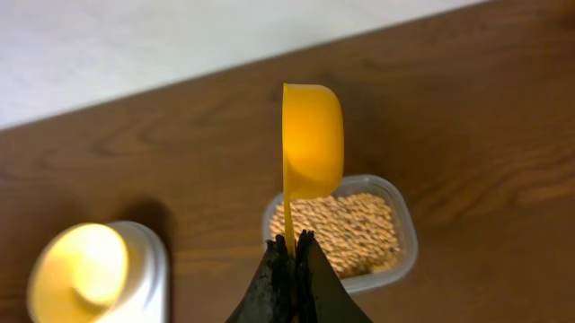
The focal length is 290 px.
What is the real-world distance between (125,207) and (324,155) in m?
0.441

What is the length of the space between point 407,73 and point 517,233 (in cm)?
27.5

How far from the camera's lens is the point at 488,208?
36.8cm

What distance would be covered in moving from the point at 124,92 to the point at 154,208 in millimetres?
253

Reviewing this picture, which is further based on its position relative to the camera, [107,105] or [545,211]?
[107,105]

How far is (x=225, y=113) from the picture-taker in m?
0.500

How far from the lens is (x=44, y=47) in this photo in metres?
0.443

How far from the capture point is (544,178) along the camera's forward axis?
37.2 centimetres

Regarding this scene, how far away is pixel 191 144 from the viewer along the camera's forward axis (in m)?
0.486

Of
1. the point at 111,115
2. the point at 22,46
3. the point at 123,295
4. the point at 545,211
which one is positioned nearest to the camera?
the point at 123,295

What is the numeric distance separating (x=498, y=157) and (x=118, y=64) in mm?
605

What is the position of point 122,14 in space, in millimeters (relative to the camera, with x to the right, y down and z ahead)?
(-236, -211, 420)

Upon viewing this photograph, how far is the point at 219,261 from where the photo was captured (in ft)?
1.301

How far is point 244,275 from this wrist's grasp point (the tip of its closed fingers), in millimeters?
316

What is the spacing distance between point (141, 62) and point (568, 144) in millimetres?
651

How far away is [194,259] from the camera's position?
0.403 meters

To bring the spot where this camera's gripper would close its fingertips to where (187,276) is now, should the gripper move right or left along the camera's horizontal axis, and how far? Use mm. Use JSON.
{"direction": "left", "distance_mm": 132}

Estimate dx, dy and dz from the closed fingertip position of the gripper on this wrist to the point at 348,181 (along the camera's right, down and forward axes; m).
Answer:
(0.074, -0.010, 0.244)

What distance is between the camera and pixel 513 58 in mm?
454

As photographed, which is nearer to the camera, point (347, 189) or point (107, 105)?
point (347, 189)

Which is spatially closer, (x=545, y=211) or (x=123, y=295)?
(x=123, y=295)

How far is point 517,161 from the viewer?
387 millimetres

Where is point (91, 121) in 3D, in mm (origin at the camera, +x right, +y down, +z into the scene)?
(-366, -73, 547)

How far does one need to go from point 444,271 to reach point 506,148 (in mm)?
194

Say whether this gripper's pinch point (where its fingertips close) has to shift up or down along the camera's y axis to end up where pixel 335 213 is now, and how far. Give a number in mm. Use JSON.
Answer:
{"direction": "down", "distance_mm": 29}

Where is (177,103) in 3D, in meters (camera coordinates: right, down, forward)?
(-0.195, -0.103, 0.529)

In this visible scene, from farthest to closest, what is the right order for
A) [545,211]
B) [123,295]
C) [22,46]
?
1. [22,46]
2. [545,211]
3. [123,295]
